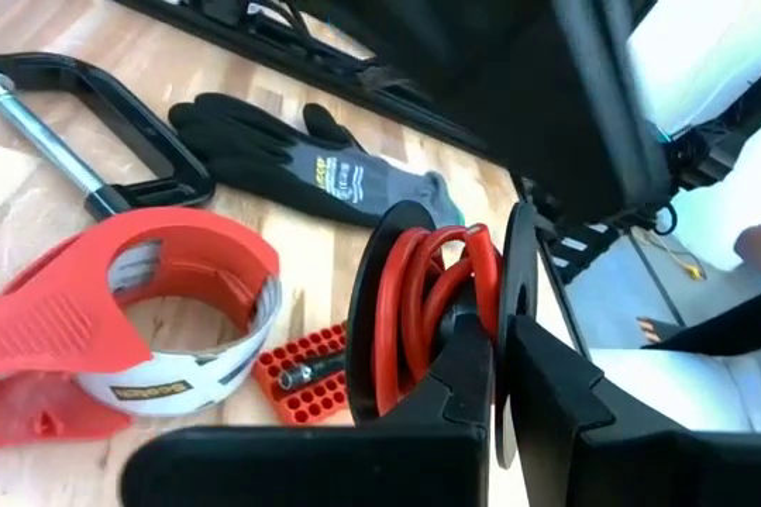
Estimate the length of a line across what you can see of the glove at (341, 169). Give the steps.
Actual size ≈ 23.8 cm
Edges: (171, 109), (458, 211)
Apparent size = √((458 − 171)² + (211 − 109)²) = 305 px
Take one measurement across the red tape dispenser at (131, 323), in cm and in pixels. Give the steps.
Actual size ≈ 8.8 cm
Edges: (122, 215), (140, 412)
Apparent size = √((140 − 122)² + (412 − 215)²) = 198 px
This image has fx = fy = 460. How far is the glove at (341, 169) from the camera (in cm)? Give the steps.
Distance from the camera = focal length × actual size / apparent size = 460 × 23.8 / 305 = 35.9 cm
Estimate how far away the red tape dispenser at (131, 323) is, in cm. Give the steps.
Distance from the camera = focal length × actual size / apparent size = 460 × 8.8 / 198 = 20.4 cm
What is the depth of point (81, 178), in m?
0.256
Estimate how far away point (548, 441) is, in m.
0.067
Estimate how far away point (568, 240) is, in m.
0.695
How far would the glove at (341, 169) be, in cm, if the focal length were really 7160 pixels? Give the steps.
Distance from the camera = focal length × actual size / apparent size = 7160 × 23.8 / 305 = 558.7 cm
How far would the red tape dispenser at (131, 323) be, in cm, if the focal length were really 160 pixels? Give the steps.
Distance from the camera = focal length × actual size / apparent size = 160 × 8.8 / 198 = 7.1 cm
